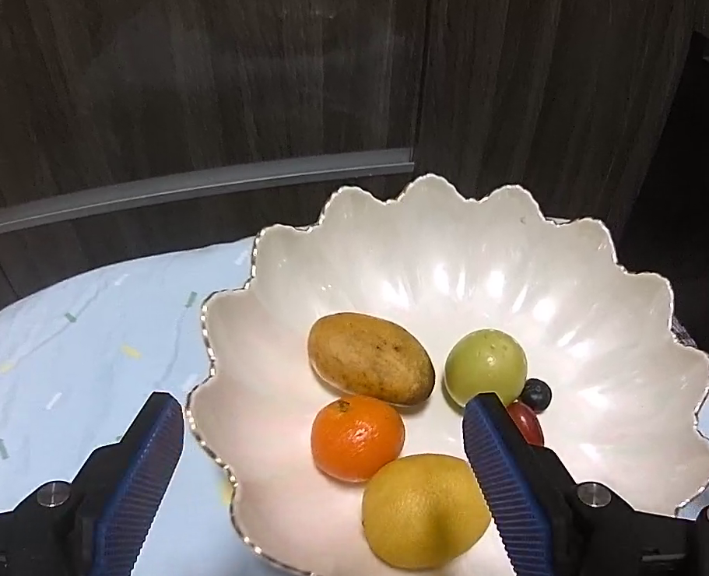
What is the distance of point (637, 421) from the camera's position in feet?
0.792

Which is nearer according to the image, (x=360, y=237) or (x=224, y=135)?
(x=360, y=237)

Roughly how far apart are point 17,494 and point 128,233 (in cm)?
40.9

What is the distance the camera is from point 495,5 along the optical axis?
1.508 ft

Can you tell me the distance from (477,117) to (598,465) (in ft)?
1.494

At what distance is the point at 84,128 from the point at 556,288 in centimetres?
49.0

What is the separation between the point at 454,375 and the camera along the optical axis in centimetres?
25.6

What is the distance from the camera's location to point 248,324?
0.258 meters

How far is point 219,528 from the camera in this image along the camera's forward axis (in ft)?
0.722

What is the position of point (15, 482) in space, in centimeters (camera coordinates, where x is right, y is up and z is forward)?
(-19.9, -11.8, 21.5)

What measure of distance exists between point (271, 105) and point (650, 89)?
21.97 inches

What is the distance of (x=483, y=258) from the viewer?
325 millimetres

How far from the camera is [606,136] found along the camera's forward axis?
0.635 meters

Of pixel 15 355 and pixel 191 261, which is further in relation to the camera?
pixel 191 261

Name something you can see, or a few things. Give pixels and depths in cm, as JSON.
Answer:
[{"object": "pale blue cloth", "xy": [56, 369], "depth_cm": 27.5}]

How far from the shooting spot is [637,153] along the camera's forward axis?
0.650m

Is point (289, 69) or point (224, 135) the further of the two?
point (224, 135)

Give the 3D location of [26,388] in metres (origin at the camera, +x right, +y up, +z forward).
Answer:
(-0.217, -0.069, 0.261)
